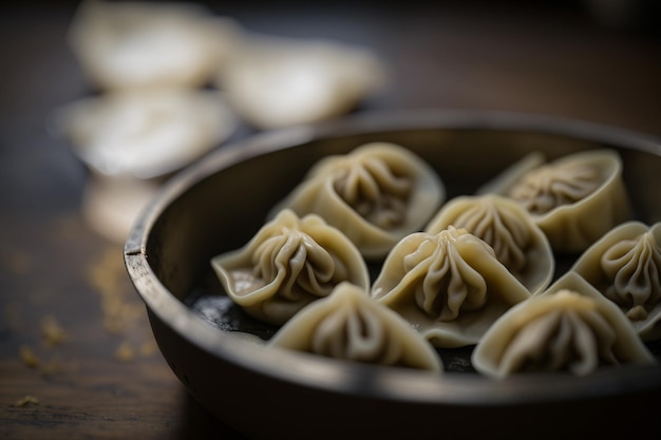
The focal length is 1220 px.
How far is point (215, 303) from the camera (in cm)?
44.3
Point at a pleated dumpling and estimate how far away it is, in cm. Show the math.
Pixel: (560, 333)
Endpoints: (477, 344), (631, 327)
Size in the image = sqrt((631 - 477)^2 + (344 - 327)^2) = 155 px
True size ≈ 4.9 cm
Depth = focal length * true size / size in the image = 1220 * 4.9 / 155 = 38.6 cm
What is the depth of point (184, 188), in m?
0.45
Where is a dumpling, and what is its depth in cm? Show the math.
Pixel: (146, 130)
Endpoints: (55, 134), (237, 123)
Size in the image = sqrt((237 - 55)^2 + (134 - 123)^2) = 182 px
True size ≈ 9.6 cm
Depth = focal length * true size / size in the image = 1220 * 9.6 / 182 = 64.4 cm
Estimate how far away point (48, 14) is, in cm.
83.9
